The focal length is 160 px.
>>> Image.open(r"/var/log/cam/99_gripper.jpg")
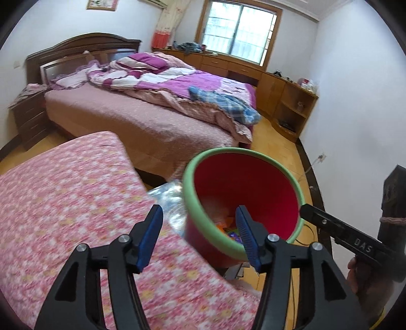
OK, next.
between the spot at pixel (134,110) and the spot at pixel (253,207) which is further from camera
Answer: spot at pixel (134,110)
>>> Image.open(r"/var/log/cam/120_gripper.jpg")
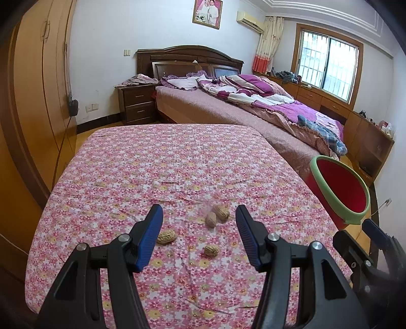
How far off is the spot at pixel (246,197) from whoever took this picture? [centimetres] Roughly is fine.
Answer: 27
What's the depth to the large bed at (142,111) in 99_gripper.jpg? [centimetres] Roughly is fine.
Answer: 71
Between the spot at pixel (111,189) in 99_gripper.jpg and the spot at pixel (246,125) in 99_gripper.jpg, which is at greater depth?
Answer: spot at pixel (246,125) in 99_gripper.jpg
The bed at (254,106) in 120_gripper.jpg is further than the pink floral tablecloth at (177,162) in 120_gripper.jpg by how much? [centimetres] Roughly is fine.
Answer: 73
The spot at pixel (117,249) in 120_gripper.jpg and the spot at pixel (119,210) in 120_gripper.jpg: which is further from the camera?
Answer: spot at pixel (119,210) in 120_gripper.jpg
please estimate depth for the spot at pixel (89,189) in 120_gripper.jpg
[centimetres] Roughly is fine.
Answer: 24
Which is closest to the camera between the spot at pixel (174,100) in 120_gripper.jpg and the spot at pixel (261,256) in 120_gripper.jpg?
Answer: spot at pixel (261,256) in 120_gripper.jpg
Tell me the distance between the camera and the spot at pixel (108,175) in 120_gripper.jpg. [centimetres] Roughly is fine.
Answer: 28
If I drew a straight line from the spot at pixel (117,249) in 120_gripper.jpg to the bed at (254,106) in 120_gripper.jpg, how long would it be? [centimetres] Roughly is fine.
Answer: 120
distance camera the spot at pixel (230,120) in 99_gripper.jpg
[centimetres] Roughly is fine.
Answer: 63
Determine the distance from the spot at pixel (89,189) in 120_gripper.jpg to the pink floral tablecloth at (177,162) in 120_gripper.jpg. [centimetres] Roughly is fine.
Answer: 19
